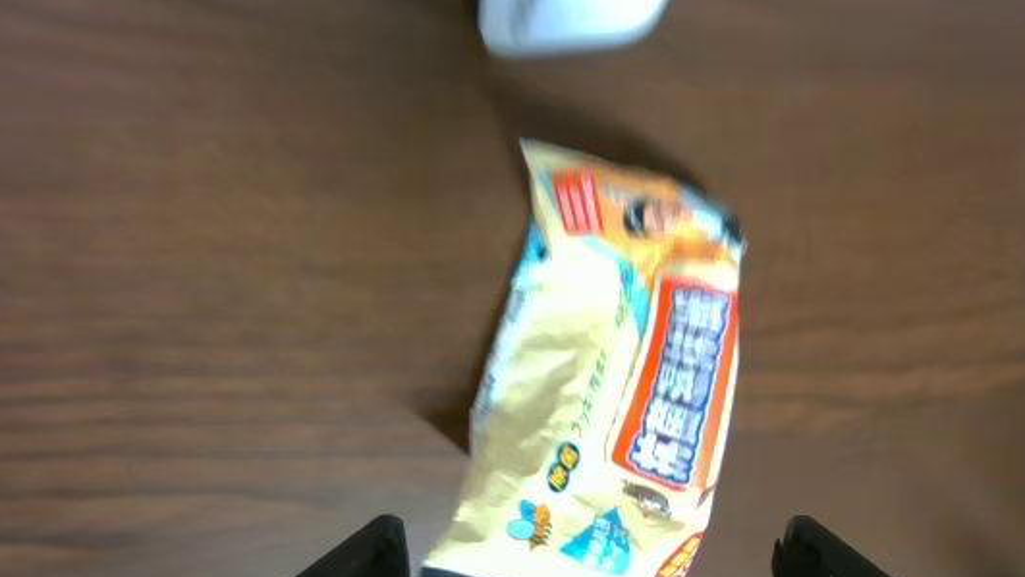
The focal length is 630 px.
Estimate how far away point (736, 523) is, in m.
0.323
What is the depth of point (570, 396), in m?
0.258
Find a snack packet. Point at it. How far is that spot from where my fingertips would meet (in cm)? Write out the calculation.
Where the fingertips would meet: at (581, 552), depth ≈ 9.5 cm
Snack packet: at (610, 371), depth ≈ 25.7 cm
Forward = object depth - fingertip depth = 25.7 - 9.5 = 16.2 cm
Right of the fingertips ≈ 1.0 cm
Down from the fingertips ≈ -1.7 cm
Distance = √(forward² + right² + down²) = √(16.2² + 1.0² + (-1.7)²) = 16.3 cm
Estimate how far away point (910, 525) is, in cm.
35.4
